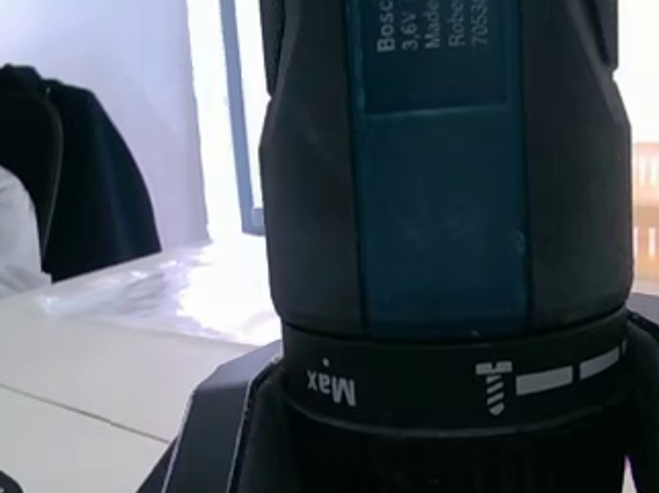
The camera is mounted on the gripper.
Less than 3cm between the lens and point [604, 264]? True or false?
false

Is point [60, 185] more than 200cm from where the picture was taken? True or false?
false

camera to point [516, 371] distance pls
Somewhere near 7.0cm.

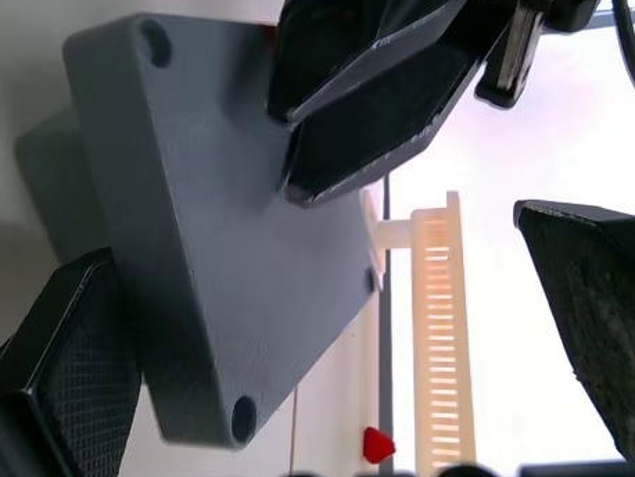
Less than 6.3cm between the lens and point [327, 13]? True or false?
false

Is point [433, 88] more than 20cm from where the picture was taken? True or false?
false

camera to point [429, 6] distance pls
Somewhere near 8.7cm.

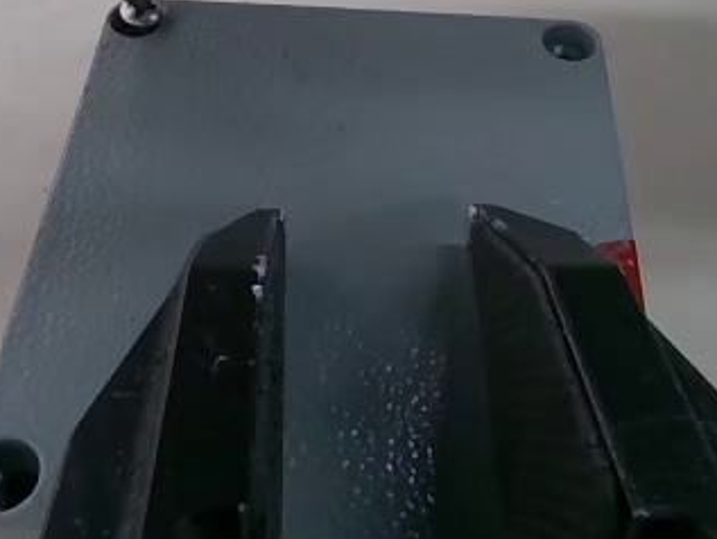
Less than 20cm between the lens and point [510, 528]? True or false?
true

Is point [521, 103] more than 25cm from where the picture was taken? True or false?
false

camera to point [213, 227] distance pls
Somewhere near 10.6cm.

